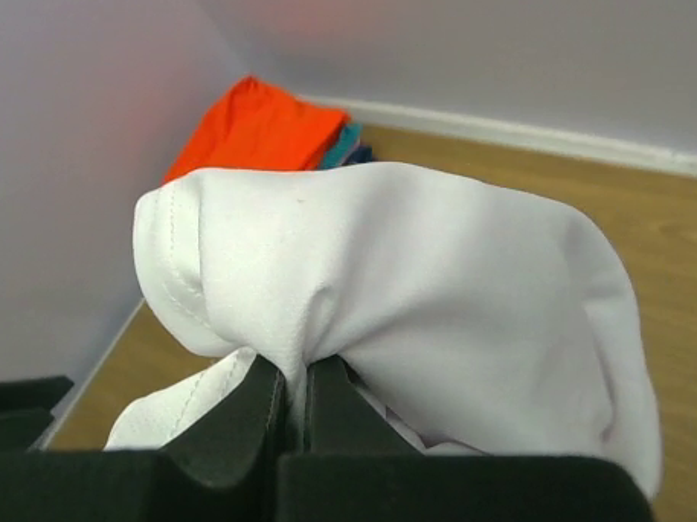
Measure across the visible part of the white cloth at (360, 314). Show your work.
Physical size: about 13.6 cm
Opposite edges: (146, 296), (640, 339)
Size in the image = sqrt((640 - 146)^2 + (339 - 296)^2) = 496 px
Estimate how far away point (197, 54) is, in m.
0.893
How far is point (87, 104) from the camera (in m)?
0.799
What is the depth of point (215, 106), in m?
0.858
